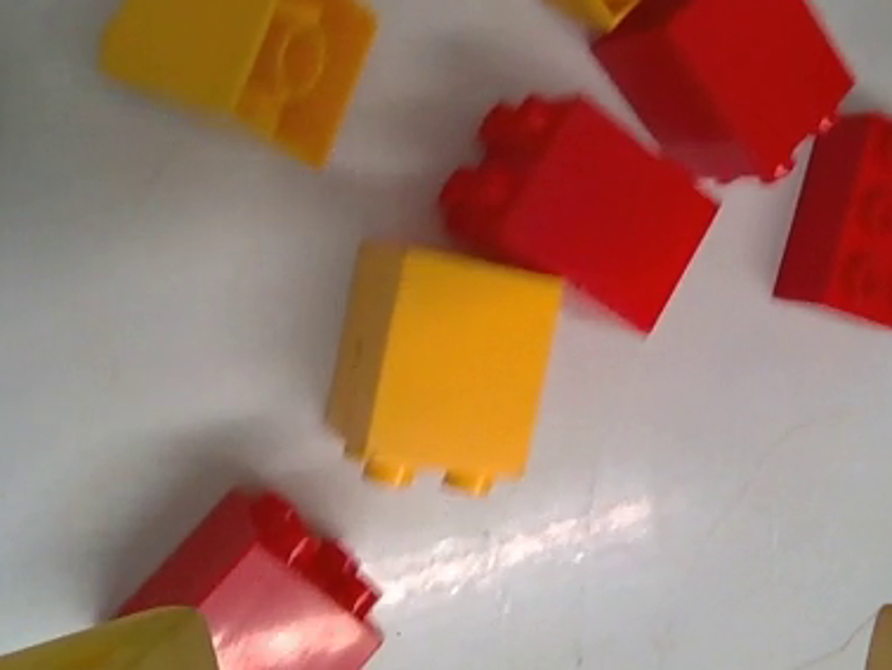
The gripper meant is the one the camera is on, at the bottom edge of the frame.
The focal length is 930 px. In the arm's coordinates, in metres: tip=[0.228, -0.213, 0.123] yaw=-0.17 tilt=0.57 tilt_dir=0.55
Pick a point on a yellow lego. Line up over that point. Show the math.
Yellow lego: at (447, 364)
Spot straight below the gripper: (312, 444)
Error right in the picture ≈ 0.018 m
Error up in the picture ≈ 0.019 m
Picture right, in the arm's axes = (cos(yaw), sin(yaw)) = (cos(-0.17), sin(-0.17)) = (0.986, -0.169)
Picture up, in the arm's axes = (-sin(yaw), cos(yaw)) = (0.169, 0.986)
Move = error right × picture right + error up × picture up = 0.018 × (0.986, -0.169) + 0.019 × (0.169, 0.986) = (0.021, 0.016) m
New position = tip + move = (0.228, -0.213) + (0.021, 0.016) = (0.249, -0.197) m
Distance to move = √(0.021² + 0.016²) = 0.026 m
Lined up to begin with (within 0.02 m)? 0.026 ≥ 0.02, so no
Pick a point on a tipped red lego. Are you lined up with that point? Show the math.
Tipped red lego: at (253, 633)
Spot straight below the gripper: (312, 444)
Error right in the picture ≈ -0.018 m
Error up in the picture ≈ -0.024 m
Picture right, in the arm's axes = (cos(yaw), sin(yaw)) = (cos(-0.17), sin(-0.17)) = (0.986, -0.169)
Picture up, in the arm's axes = (-sin(yaw), cos(yaw)) = (0.169, 0.986)
Move = error right × picture right + error up × picture up = -0.018 × (0.986, -0.169) + (-0.024) × (0.169, 0.986) = (-0.022, -0.021) m
New position = tip + move = (0.228, -0.213) + (-0.022, -0.021) = (0.206, -0.234) m
Distance to move = √((-0.022)² + (-0.021)²) = 0.030 m
Lined up (within 0.02 m)? 0.030 ≥ 0.02, so no
